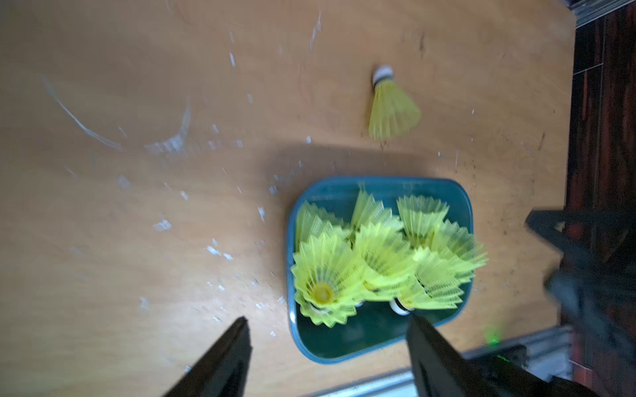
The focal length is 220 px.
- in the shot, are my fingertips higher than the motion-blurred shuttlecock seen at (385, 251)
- no
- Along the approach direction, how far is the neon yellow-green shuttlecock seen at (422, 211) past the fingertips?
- about 18.5 cm
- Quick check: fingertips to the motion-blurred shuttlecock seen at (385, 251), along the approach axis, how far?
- about 13.3 cm
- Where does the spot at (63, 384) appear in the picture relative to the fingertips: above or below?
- below
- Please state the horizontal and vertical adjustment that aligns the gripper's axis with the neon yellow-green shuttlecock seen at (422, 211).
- right by 12.7 cm; down by 5.3 cm
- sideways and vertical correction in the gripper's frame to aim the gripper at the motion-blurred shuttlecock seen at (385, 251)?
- right by 6.8 cm; down by 7.0 cm
